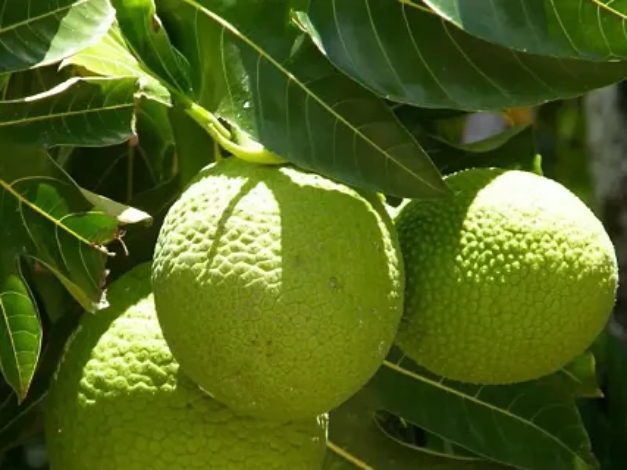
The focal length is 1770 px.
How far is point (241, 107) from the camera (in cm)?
108.3
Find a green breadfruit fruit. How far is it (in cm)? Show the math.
Pixel: (276, 288)
Opposite edges: (197, 176), (356, 391)
Size in pixels = √((356 − 197)² + (391 − 176)²) = 267 px
Physical size ≈ 15.5 cm
Depth = focal length × physical size / size in pixels = 1770 × 15.5 / 267 = 102.8 cm
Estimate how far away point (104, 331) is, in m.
1.12
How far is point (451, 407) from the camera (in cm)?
130.8
